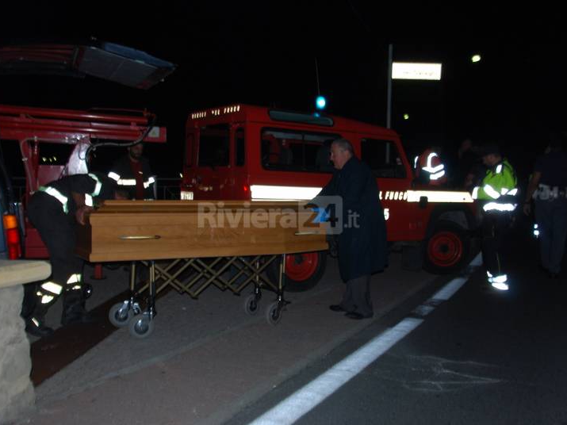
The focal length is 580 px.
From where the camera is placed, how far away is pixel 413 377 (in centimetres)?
448

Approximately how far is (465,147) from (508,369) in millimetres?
6445

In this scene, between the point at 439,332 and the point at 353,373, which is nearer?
the point at 353,373

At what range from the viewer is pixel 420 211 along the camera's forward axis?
8543 mm

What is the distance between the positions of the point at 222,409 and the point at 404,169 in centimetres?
538

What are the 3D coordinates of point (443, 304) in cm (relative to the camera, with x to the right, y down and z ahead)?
(192, 110, 701)

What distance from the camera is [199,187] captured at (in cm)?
770

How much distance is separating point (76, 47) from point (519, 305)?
5.59 metres

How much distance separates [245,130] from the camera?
691 cm

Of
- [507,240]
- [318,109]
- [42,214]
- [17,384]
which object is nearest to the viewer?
[17,384]

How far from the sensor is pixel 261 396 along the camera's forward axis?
4.05 m

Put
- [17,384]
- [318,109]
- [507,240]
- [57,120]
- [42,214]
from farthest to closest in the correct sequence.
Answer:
1. [507,240]
2. [318,109]
3. [57,120]
4. [42,214]
5. [17,384]

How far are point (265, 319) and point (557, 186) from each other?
495cm

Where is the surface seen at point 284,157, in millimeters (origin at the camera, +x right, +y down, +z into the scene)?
(10, -695, 7359)

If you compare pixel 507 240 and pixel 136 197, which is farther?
pixel 507 240

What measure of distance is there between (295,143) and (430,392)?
4238 mm

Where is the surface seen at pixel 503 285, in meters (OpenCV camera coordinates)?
(2.90, 0.97, 7.72)

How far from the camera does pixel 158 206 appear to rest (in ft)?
17.0

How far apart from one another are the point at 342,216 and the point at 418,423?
2.71 metres

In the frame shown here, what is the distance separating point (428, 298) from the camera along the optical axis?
24.1ft

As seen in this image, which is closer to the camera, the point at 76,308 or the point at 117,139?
the point at 76,308

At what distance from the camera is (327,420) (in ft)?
12.1

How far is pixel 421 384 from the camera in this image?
14.3ft
